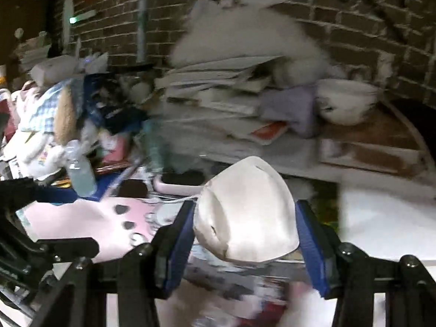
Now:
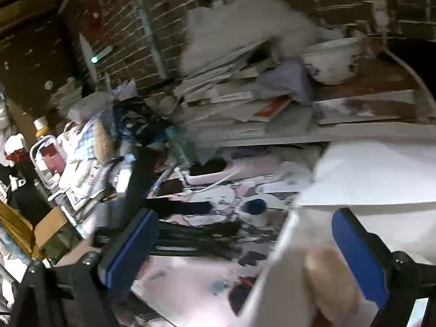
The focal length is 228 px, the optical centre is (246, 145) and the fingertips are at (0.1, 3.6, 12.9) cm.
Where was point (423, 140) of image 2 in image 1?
[423, 199]
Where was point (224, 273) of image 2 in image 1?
[205, 305]
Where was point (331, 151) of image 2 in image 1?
[348, 197]
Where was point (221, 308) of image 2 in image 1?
out of view
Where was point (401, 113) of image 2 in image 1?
[400, 169]
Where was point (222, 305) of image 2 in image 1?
out of view
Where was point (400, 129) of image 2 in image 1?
[402, 185]
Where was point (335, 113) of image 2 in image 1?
[338, 154]
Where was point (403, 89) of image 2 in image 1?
[407, 147]
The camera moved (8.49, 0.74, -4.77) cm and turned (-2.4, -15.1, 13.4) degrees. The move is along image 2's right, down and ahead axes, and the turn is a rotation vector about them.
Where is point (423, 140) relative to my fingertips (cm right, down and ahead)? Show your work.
Match in image 1: (423, 199)
Lens distortion: too large to triangulate
Estimated depth: about 20.2 cm
Right of the camera: about 20.3 cm
Down from the camera: about -0.6 cm
Offset = (right, down, depth) - fingertips = (20.3, -0.6, 20.2) - (0.1, 3.6, 12.9) = (20.2, -4.2, 7.3) cm
Between the fingers? no
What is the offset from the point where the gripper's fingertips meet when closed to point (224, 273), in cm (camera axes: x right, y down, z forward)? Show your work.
Match in image 1: (205, 305)
Lens distortion: large, but it mostly cancels out here
Corrected for the turn = (205, 305) rotated by (2.4, 15.1, -13.4) degrees = (302, 291)
Parallax in x = 302 - 224 = 78 px
Pixels from centre = 302 - 246 = 56 px
Depth = (focal length * move right - pixels from centre * move ahead) / parallax = (228 * 8.49 - 56 * (-4.77)) / 78 = (1935.72 - (-267.12)) / 78 = 2202.84 / 78 = 28.2 cm
Right of the camera: about -3.0 cm
Down from the camera: about 17.8 cm
Offset = (right, down, depth) - fingertips = (-3.0, 17.8, 28.2) - (0.1, 3.6, 12.9) = (-3.1, 14.2, 15.3) cm
Between the fingers? no
